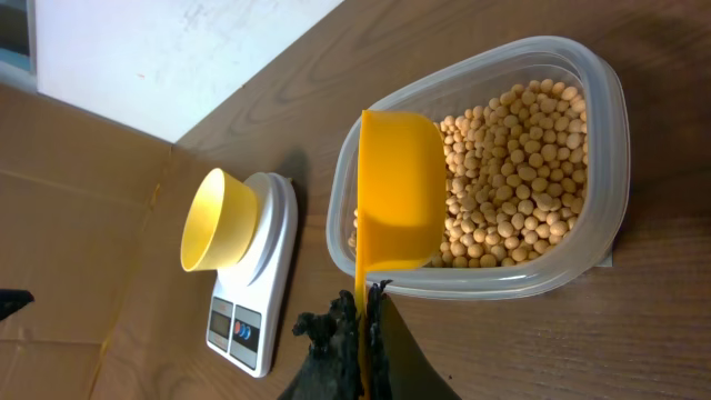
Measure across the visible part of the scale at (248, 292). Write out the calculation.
Real span ~ 21.2 cm
Opposite edges: (235, 364), (271, 174)
Span in the image = sqrt((271 - 235)**2 + (364 - 174)**2) = 193 px
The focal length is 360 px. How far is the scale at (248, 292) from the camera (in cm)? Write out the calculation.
Depth = focal length * real span / span in the image = 360 * 21.2 / 193 = 39.5 cm
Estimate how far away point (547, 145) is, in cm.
16.4
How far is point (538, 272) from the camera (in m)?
0.132
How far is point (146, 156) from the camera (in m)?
1.077
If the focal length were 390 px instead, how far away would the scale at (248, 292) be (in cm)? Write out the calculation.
Depth = focal length * real span / span in the image = 390 * 21.2 / 193 = 42.8 cm
